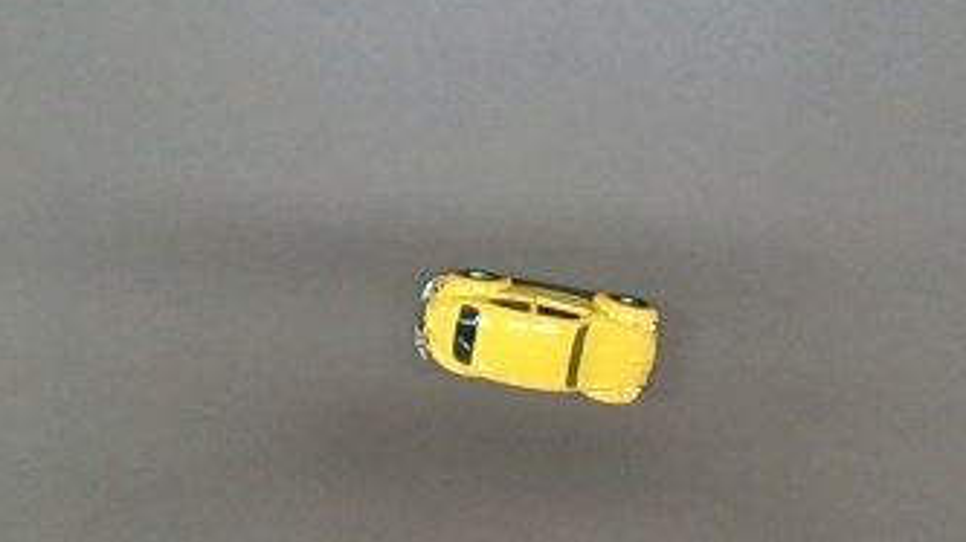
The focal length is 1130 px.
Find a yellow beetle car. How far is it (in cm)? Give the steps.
Location: (514, 331)
Edge pixels: (419, 316), (654, 354)
Size in pixels = sqrt((654 - 419)^2 + (354 - 316)^2) = 238 px
Real size ≈ 10.6 cm
Depth = focal length * real size / size in pixels = 1130 * 10.6 / 238 = 50.3 cm
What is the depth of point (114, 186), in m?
0.511
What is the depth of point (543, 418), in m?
0.534
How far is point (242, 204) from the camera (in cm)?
51.2
